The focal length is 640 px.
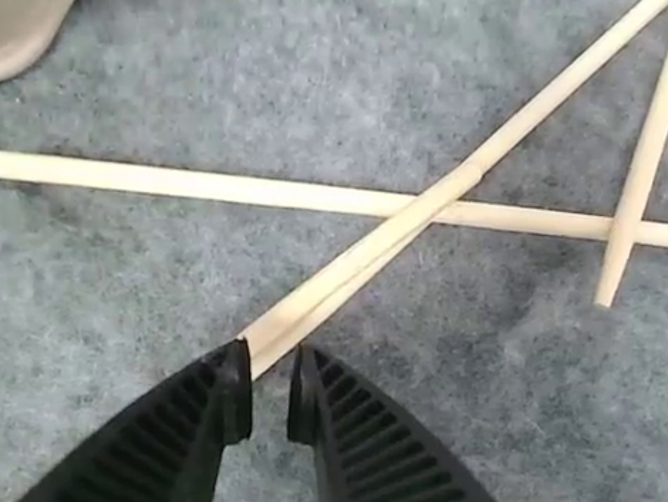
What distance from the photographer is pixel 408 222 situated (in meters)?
0.155

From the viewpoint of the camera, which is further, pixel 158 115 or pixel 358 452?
pixel 158 115

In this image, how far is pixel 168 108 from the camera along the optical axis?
0.486 feet

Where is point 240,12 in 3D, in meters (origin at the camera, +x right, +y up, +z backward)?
(-0.022, 0.057, -0.154)

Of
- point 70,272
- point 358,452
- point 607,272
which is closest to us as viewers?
point 358,452

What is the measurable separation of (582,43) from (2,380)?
16.3cm

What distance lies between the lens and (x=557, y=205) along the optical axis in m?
0.167

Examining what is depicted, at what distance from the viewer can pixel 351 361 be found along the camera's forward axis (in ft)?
0.501

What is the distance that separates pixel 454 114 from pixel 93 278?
0.096m

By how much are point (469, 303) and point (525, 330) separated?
0.051 ft

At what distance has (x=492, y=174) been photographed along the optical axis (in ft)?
0.540

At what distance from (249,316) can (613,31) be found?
119mm

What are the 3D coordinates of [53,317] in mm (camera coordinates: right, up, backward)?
(-62, -15, -139)

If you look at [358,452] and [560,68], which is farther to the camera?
[560,68]

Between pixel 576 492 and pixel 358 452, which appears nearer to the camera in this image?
pixel 358 452

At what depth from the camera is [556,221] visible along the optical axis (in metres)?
0.164

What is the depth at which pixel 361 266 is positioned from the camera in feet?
0.503

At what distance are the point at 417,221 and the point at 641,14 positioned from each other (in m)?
0.084

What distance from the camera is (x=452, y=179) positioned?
15.9cm

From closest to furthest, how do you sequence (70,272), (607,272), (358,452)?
(358,452) < (70,272) < (607,272)

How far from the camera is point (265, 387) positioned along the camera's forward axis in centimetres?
14.7

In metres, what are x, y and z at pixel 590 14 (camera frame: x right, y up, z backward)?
(0.067, 0.062, -0.172)

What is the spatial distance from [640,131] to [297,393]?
117mm
